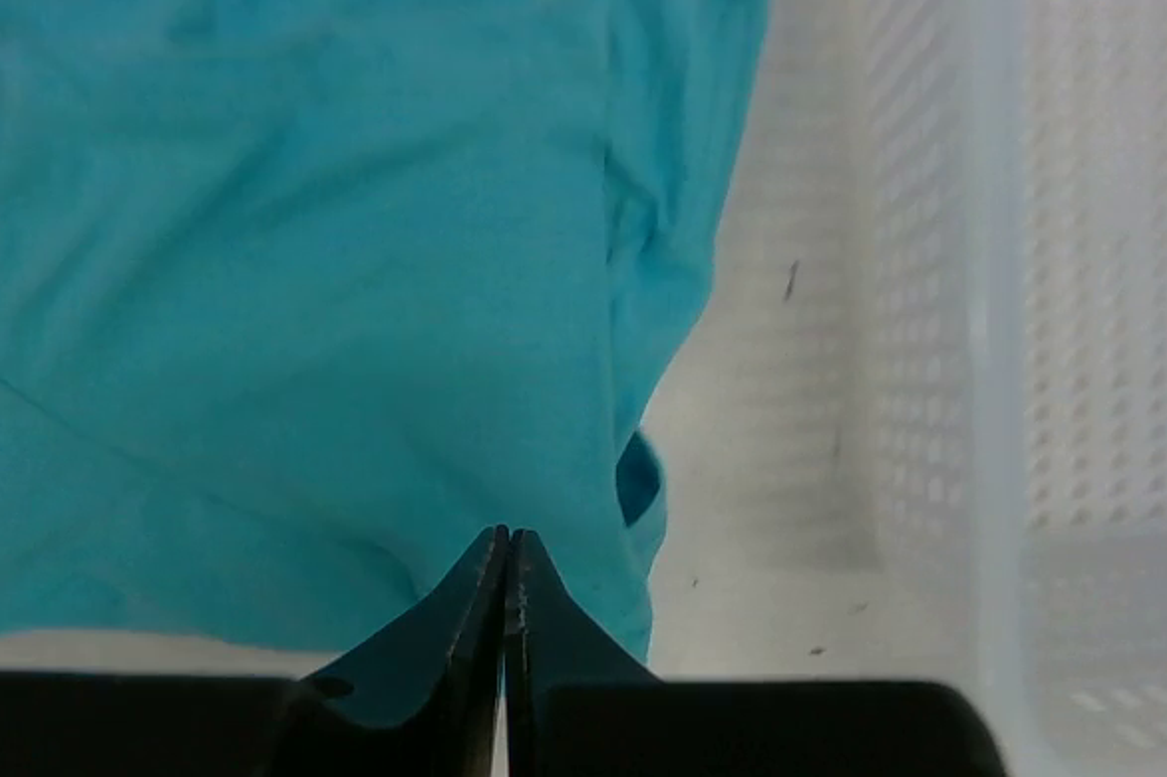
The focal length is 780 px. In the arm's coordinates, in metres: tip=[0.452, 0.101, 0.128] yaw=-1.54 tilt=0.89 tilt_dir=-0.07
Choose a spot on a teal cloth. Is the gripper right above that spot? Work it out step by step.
Teal cloth: at (309, 277)
Going straight down, the gripper lands at: (484, 516)
Offset right in the picture ≈ -0.053 m
Offset up in the picture ≈ 0.070 m
Picture right, in the arm's axes = (cos(yaw), sin(yaw)) = (cos(-1.54), sin(-1.54)) = (0.031, -1.000)
Picture up, in the arm's axes = (-sin(yaw), cos(yaw)) = (1.000, 0.031)
Move = offset right × picture right + offset up × picture up = -0.053 × (0.031, -1.000) + 0.070 × (1.000, 0.031) = (0.068, 0.055) m
Goal = tip + move = (0.452, 0.101) + (0.068, 0.055) = (0.520, 0.156) m
Distance to move = √(0.068² + 0.055²) = 0.087 m
Lined up (within 0.02 m)? 0.087 ≥ 0.02, so no
